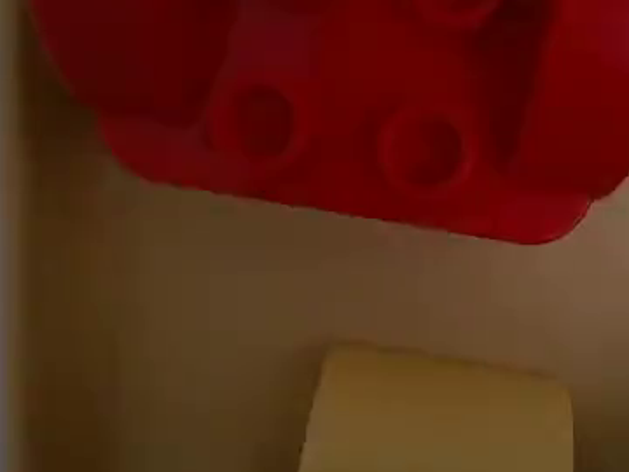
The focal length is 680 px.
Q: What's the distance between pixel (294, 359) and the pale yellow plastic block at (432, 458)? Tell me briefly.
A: Somewhere around 25mm.
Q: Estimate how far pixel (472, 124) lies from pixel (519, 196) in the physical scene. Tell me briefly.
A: About 9mm.
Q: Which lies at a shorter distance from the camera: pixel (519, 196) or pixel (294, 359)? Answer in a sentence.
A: Pixel (519, 196) is nearer.
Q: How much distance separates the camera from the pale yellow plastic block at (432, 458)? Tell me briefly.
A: About 77mm from the camera.
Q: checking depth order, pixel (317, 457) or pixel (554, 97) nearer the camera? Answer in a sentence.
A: The nearer one is pixel (554, 97).
